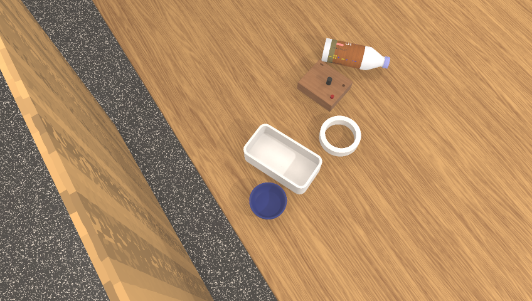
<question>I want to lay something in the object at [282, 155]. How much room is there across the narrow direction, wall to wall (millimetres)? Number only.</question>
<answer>83</answer>
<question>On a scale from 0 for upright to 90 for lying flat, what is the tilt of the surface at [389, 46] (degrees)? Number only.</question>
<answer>90</answer>
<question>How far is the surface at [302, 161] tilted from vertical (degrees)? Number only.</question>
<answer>90</answer>
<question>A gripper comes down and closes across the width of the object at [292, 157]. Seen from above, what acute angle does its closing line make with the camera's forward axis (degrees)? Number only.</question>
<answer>35</answer>
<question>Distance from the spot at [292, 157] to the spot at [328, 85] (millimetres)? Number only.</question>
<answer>210</answer>
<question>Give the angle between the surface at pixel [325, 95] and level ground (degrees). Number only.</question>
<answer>0</answer>
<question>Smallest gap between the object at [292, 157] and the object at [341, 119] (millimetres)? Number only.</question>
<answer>38</answer>
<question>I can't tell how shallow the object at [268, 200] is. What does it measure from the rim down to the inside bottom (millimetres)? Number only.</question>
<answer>28</answer>
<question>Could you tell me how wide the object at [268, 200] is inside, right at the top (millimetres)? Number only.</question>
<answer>81</answer>
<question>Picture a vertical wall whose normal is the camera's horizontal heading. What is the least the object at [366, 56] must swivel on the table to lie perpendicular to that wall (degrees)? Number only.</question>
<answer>75</answer>
